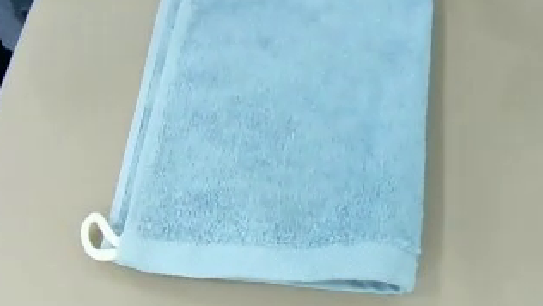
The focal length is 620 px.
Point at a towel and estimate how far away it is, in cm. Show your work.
Pixel: (284, 79)
Edge pixels: (152, 34), (429, 58)
Apparent size = sqrt((429 - 152)**2 + (58 - 34)**2) = 278 px
Real size ~ 17.6 cm
Depth = focal length * real size / apparent size = 620 * 17.6 / 278 = 39.3 cm
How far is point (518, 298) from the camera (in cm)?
31.7
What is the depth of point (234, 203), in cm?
33.3
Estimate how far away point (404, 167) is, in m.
0.341
